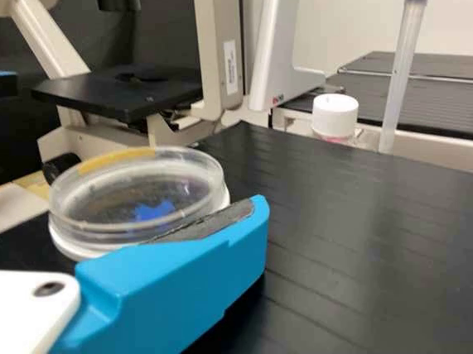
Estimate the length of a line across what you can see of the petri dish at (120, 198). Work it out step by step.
True size ≈ 9.4 cm
Opposite edges: (49, 223), (219, 165)
Size in pixels = √((219 - 49)² + (223 - 165)²) = 180 px
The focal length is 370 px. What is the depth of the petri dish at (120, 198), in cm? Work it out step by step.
Depth = focal length × true size / size in pixels = 370 × 9.4 / 180 = 19.3 cm
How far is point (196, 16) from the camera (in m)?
0.339
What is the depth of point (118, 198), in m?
0.211
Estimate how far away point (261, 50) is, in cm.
38.0
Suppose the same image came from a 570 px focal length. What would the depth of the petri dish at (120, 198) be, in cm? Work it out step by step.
Depth = focal length × true size / size in pixels = 570 × 9.4 / 180 = 29.8 cm
